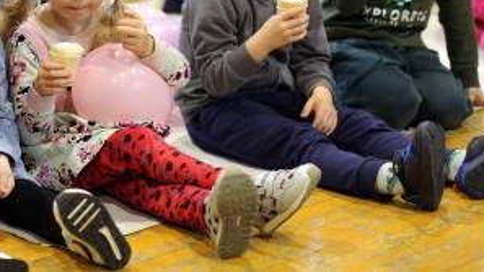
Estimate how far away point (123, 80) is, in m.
6.361
